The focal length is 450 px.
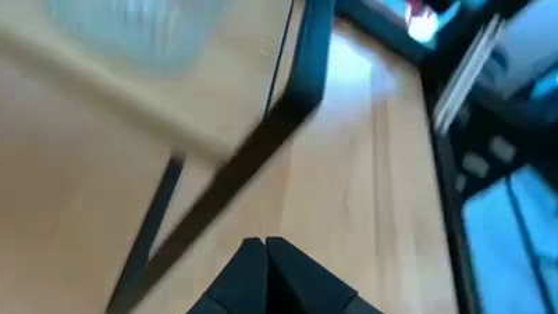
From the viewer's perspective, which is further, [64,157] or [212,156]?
[64,157]

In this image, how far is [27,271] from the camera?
0.217 meters

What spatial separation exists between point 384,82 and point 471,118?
200 mm

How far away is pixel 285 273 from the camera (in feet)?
0.273

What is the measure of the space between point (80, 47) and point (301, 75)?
6.6 cm

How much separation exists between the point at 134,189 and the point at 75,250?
2.35 inches

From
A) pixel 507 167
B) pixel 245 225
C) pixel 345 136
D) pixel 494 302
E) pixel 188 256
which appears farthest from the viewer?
pixel 494 302

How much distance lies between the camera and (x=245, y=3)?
19.9 cm

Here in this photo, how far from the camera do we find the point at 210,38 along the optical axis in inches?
6.68

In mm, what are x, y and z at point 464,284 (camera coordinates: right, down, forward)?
(167, 117, 432)

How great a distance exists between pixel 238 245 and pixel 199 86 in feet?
0.592

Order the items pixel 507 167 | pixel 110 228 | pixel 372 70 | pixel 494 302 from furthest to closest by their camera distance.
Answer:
pixel 494 302 > pixel 507 167 > pixel 372 70 > pixel 110 228

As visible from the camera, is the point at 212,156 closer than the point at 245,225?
Yes

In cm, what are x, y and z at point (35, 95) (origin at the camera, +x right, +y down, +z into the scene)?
(-16.2, -4.2, 28.3)

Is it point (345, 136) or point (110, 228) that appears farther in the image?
point (345, 136)

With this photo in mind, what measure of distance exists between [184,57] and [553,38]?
3747mm

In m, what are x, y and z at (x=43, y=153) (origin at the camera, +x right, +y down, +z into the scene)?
(-0.145, -0.002, 0.262)

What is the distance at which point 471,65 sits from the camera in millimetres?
631

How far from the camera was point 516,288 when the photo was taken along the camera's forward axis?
2161 millimetres

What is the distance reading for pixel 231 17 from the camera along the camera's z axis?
0.186 metres

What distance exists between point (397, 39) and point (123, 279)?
1.819ft

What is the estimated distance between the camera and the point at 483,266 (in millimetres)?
2104

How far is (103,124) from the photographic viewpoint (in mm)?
303
